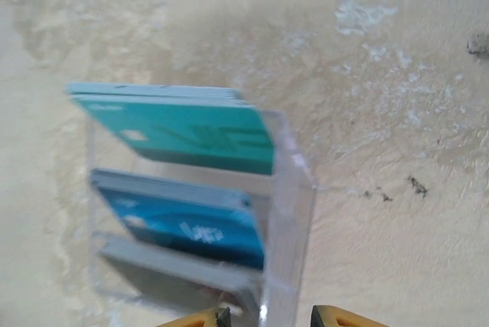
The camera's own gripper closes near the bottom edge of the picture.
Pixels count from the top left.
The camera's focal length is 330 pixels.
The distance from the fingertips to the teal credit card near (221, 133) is 3.1 in.
